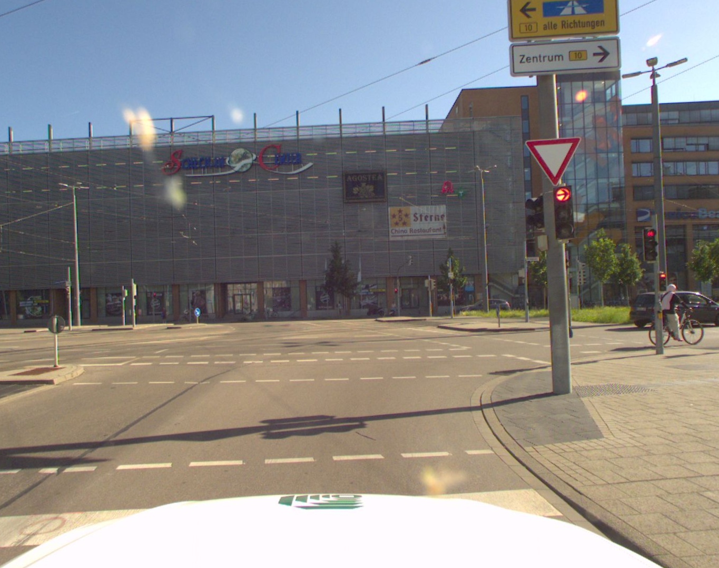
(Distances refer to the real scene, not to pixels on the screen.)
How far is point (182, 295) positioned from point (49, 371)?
54777 mm

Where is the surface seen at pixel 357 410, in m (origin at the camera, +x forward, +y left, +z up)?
(7.33, 0.06, -1.81)

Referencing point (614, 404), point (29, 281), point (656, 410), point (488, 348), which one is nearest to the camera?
point (656, 410)

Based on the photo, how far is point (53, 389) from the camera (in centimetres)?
863

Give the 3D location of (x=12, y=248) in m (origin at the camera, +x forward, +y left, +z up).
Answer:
(61.24, 44.32, 4.53)

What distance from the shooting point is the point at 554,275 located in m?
56.1

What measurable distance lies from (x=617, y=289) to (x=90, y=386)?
71.8 metres

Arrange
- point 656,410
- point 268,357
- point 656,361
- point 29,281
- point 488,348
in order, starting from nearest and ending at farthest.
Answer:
point 656,410 < point 656,361 < point 268,357 < point 488,348 < point 29,281

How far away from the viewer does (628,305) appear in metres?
22.9

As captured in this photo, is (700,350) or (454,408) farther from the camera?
(700,350)

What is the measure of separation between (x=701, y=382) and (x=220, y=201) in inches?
2353

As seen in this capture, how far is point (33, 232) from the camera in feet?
202

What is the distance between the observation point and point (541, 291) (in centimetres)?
7042

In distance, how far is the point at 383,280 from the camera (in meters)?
63.5

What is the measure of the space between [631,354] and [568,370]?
3.74m

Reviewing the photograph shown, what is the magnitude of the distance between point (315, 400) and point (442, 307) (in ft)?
186

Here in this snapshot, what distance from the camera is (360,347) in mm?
16040

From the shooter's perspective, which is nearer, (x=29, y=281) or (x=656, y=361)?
(x=656, y=361)

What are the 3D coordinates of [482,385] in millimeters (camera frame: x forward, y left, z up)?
(9443, -2160, -1824)

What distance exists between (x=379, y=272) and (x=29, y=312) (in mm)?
44698

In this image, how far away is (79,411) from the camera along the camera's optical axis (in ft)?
22.4

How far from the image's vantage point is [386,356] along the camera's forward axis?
13626mm

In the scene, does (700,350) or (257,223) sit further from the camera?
(257,223)
